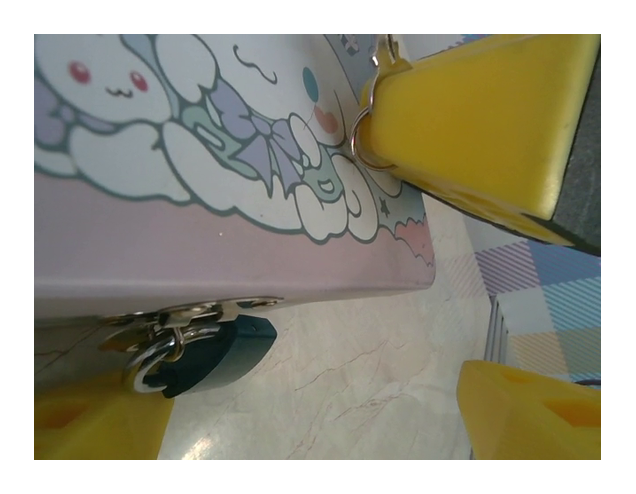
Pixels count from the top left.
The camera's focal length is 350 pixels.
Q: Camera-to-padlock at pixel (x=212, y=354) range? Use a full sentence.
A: From the viewpoint of this photo, the padlock at pixel (x=212, y=354) is 0.08 meters away.
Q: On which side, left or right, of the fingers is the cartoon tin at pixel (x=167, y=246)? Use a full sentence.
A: With the gripper as reference, the cartoon tin at pixel (x=167, y=246) sits to the left.
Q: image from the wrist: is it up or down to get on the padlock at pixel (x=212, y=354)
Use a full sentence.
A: To be aimed dead at the padlock at pixel (x=212, y=354), I should move in my camera view up.
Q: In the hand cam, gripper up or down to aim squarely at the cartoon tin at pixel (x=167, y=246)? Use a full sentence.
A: Judging by the wrist camera, the tool tip reaches alignment with the cartoon tin at pixel (x=167, y=246) by moving up.
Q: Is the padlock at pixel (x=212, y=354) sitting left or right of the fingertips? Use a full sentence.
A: Compared with the jaws, the padlock at pixel (x=212, y=354) is off to the left.
